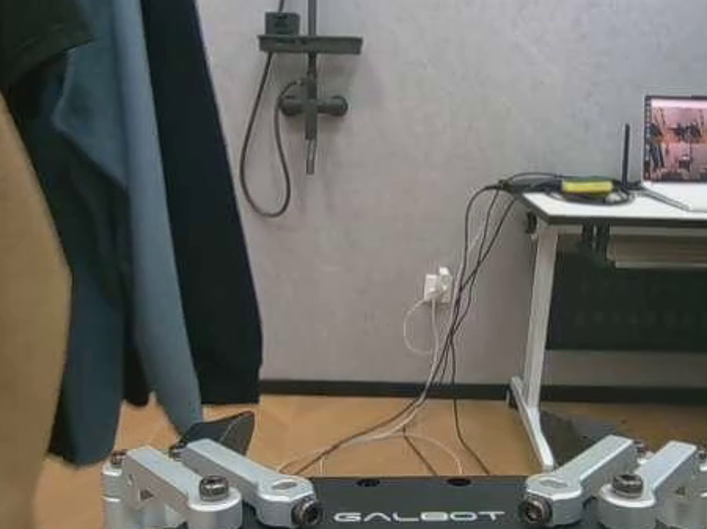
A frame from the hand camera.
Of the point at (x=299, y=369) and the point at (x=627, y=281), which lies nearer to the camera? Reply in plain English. Of the two, the point at (x=299, y=369) and the point at (x=627, y=281), the one nearest the camera is the point at (x=627, y=281).
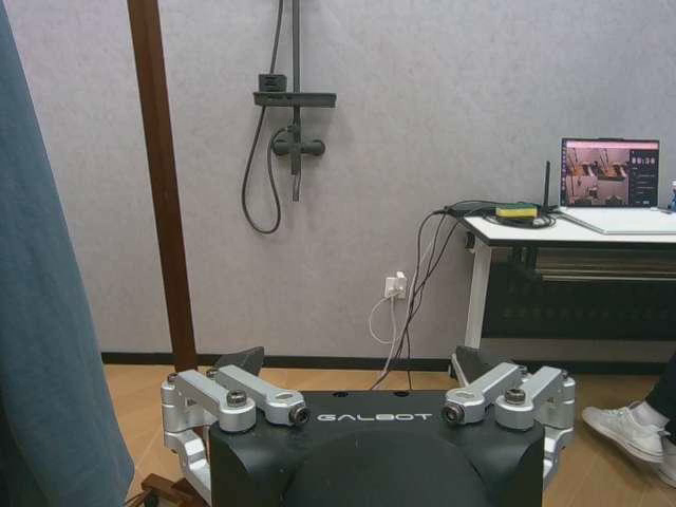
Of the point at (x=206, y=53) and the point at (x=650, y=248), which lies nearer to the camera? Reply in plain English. Of the two, the point at (x=206, y=53) and the point at (x=650, y=248), the one nearest the camera is the point at (x=650, y=248).
